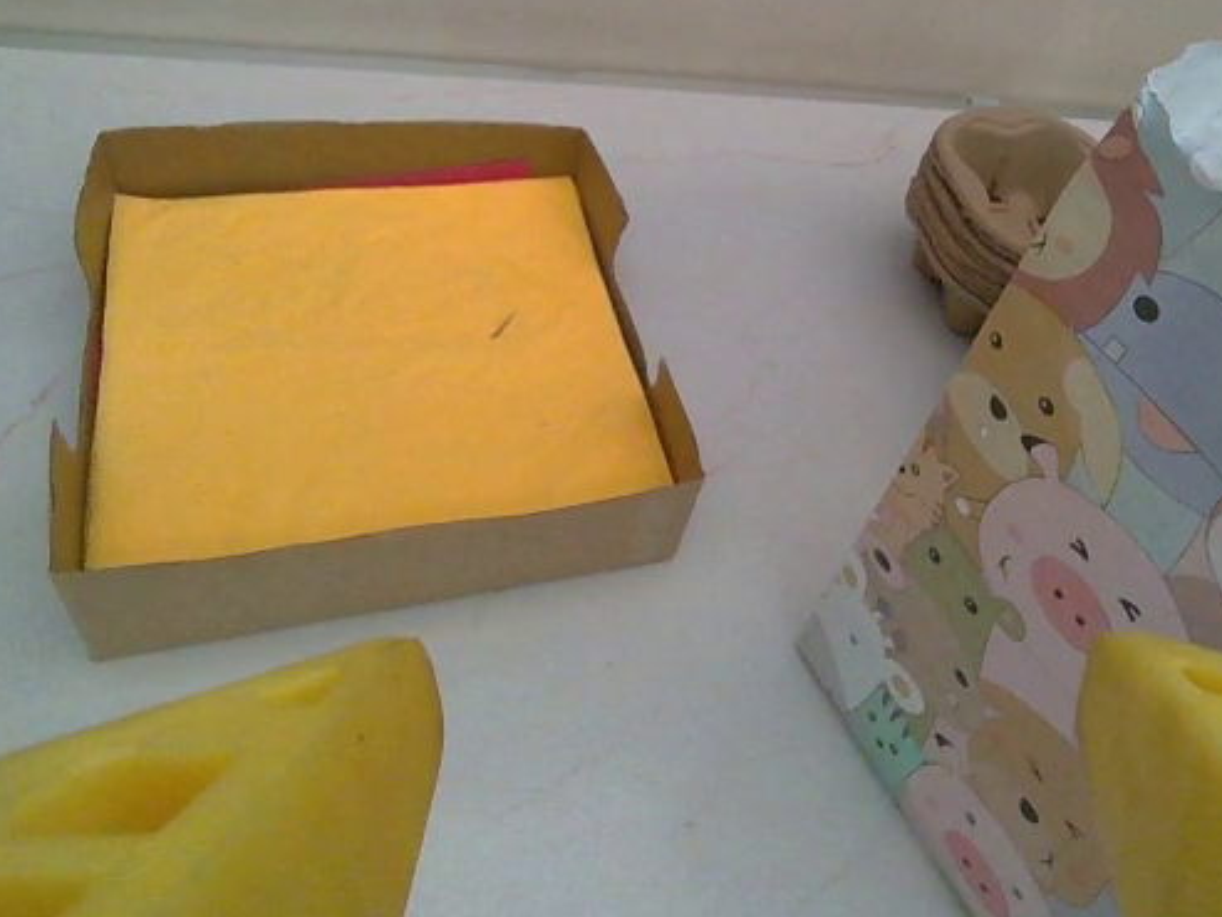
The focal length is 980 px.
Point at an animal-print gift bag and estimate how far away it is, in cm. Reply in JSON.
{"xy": [1091, 487], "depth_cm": 22.5}
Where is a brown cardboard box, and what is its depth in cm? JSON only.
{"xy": [149, 608], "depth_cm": 30.2}
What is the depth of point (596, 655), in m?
0.361
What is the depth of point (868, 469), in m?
0.452
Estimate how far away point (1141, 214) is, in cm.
19.9
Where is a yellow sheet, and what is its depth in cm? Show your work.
Location: (363, 360)
Opposite edges: (101, 382), (620, 337)
Size in pixels = sqrt((620 - 101)**2 + (382 - 337)**2) = 521 px
True size ~ 20.1 cm
Depth = focal length * true size / size in pixels = 980 * 20.1 / 521 = 37.8 cm
